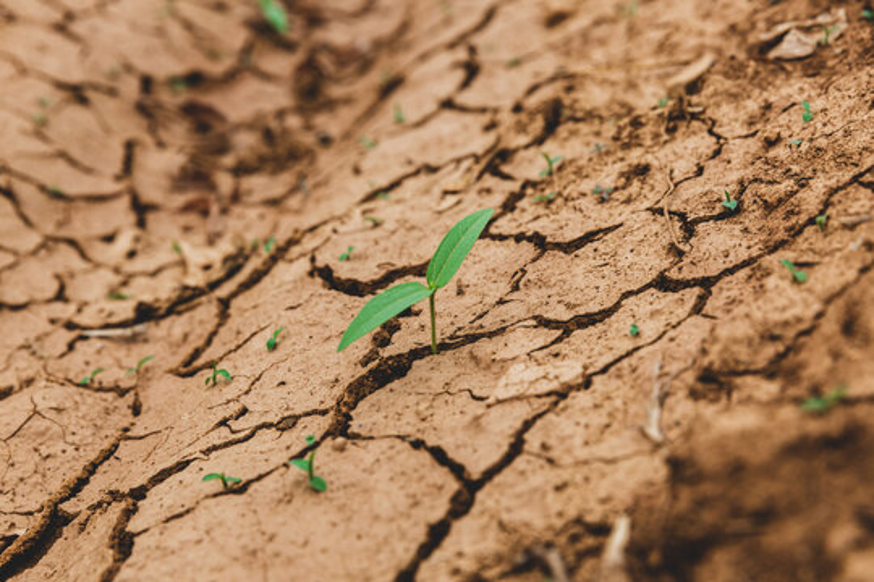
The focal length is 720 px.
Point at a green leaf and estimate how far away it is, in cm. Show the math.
Pixel: (384, 309)
Opposite edges: (337, 348), (421, 283)
Size in pixels = √((421 − 337)² + (348 − 283)²) = 106 px
Physical size ≈ 3.6 cm
Distance from the camera = focal length × physical size ÷ size in pixels = 720 × 3.6 ÷ 106 = 24.5 cm
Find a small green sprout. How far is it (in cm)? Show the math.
Pixel: (416, 290)
Opposite edges: (337, 350), (494, 212)
Size in pixels = √((494 − 337)² + (350 − 212)²) = 209 px
Physical size ≈ 7.2 cm
Distance from the camera = focal length × physical size ÷ size in pixels = 720 × 7.2 ÷ 209 = 24.8 cm
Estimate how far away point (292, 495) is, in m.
0.232
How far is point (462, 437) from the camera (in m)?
0.233
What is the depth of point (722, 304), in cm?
23.8
